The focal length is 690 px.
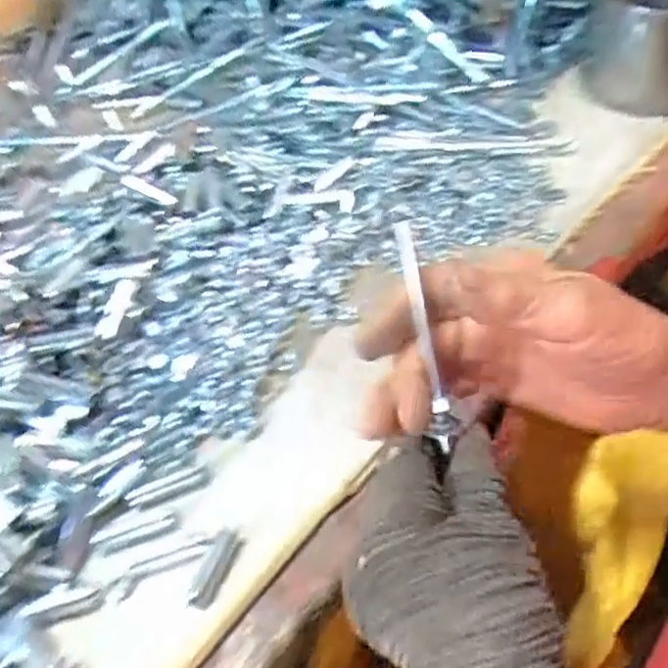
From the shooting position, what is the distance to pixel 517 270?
30.2 cm

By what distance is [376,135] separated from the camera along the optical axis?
563 millimetres

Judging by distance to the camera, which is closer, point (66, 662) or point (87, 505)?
point (66, 662)

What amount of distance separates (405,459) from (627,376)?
0.10 meters

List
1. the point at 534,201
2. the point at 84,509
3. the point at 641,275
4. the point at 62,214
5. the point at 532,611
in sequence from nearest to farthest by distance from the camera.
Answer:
the point at 532,611 → the point at 84,509 → the point at 62,214 → the point at 534,201 → the point at 641,275

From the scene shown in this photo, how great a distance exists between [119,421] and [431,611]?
0.23 meters

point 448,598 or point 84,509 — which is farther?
point 84,509

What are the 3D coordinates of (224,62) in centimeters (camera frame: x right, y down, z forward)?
(-9.9, -24.6, 62.5)

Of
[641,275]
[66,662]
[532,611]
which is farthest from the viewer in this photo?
[641,275]

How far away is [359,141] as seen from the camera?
0.56 meters

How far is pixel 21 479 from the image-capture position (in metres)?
0.37

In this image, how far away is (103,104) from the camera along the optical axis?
2.113ft

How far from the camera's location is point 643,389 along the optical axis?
0.30 m

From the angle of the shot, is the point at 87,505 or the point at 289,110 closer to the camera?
the point at 87,505

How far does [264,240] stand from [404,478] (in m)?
0.25

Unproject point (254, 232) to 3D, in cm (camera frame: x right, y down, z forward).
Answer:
(-5.7, -7.3, 49.4)

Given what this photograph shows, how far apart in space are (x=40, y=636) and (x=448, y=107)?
49.8cm

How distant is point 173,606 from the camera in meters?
0.35

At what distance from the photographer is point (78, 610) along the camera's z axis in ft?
1.14

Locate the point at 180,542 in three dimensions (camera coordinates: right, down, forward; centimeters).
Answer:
(-8.2, 11.2, 37.2)

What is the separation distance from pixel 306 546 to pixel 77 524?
0.12m

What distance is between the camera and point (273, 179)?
522 millimetres

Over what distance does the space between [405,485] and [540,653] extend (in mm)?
80
